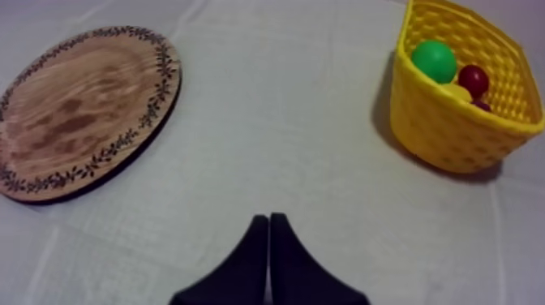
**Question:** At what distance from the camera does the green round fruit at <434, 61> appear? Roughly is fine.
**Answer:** Roughly 34cm.

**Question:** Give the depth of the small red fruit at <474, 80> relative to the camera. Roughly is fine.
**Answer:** It's roughly 35cm from the lens.

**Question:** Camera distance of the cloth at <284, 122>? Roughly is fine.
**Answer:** Maybe 33cm.

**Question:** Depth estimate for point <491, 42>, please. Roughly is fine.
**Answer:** Roughly 34cm.

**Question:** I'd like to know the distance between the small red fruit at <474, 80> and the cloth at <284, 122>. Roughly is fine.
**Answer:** Approximately 26cm.

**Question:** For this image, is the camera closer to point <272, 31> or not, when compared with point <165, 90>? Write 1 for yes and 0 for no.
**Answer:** 0

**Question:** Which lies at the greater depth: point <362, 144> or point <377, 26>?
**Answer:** It would be point <377, 26>.

